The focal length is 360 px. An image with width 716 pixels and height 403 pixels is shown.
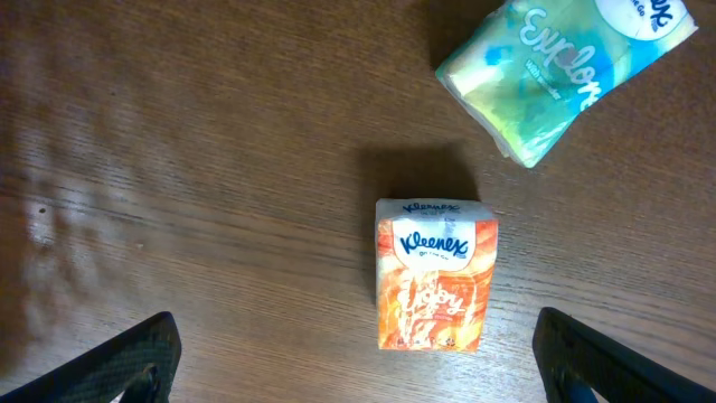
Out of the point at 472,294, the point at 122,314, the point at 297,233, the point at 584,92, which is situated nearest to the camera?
the point at 584,92

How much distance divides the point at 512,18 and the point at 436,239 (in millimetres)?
88

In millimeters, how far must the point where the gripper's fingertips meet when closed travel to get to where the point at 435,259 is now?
73

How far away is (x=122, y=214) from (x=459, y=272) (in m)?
0.17

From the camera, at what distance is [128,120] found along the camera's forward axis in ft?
0.56

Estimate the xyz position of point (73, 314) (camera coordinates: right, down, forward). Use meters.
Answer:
(-0.170, 0.067, 0.214)

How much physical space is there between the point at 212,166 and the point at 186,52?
0.171ft

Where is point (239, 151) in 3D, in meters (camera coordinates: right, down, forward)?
(-0.057, -0.024, 0.174)

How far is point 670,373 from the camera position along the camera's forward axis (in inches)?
2.42

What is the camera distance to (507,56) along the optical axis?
0.425ft

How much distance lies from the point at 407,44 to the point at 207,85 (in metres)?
0.09

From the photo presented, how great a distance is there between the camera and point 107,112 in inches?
6.64

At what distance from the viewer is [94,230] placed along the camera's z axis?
192mm

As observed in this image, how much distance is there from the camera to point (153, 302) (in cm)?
20.9

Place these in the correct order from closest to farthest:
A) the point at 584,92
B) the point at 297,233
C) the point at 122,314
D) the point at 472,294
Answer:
the point at 584,92 → the point at 472,294 → the point at 297,233 → the point at 122,314

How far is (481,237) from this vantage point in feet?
0.51

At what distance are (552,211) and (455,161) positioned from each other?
0.186 ft

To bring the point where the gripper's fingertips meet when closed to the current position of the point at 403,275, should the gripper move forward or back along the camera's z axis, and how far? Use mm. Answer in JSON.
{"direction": "forward", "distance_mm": 68}

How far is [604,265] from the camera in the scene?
19.3cm

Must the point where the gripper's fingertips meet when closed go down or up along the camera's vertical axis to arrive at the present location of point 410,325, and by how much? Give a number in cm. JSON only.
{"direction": "down", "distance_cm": 2.5}

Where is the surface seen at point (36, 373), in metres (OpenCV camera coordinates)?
(-0.209, 0.111, 0.233)

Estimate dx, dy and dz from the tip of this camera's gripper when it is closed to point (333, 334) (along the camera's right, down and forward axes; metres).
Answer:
(-0.014, 0.044, 0.119)

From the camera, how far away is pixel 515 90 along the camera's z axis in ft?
0.43

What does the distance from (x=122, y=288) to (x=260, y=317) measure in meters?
0.08

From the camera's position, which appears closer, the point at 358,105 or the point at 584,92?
the point at 584,92

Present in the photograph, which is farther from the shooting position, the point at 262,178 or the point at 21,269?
the point at 21,269

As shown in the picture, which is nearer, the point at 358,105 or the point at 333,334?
the point at 358,105
